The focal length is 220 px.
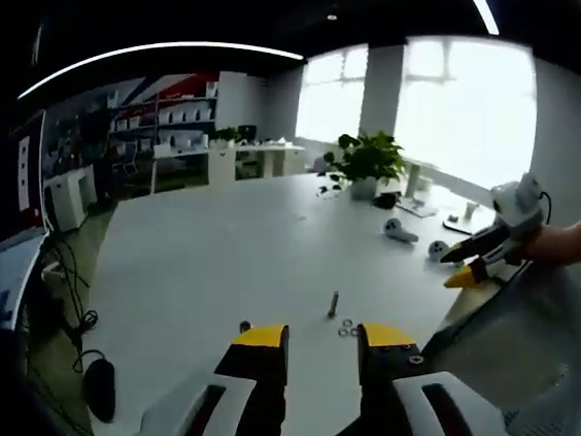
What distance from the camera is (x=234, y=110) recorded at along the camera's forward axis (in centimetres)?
502.9

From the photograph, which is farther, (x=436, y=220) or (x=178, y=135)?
(x=178, y=135)

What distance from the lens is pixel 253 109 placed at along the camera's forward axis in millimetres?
5266

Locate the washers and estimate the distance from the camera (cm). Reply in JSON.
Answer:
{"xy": [346, 330], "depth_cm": 34.4}

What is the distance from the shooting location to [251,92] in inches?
199.83

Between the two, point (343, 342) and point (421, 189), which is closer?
point (343, 342)

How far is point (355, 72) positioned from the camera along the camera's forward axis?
298.3 cm

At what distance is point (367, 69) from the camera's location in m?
2.526

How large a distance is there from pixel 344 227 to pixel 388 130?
94.11 inches

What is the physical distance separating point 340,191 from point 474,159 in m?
1.934

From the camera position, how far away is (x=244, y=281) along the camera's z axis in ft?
1.508

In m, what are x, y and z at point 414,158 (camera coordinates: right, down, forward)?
(1.558, -0.792, 2.399)

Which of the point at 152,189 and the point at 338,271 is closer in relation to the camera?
the point at 338,271

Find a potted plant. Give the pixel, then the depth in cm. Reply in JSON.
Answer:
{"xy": [366, 163], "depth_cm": 98.7}

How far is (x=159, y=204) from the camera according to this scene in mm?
859

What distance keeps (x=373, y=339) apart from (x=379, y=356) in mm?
13

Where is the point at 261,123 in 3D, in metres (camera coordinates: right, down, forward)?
(-0.852, -2.562, 5.525)

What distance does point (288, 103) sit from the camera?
4.539 meters

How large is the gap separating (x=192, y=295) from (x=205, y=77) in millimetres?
5940
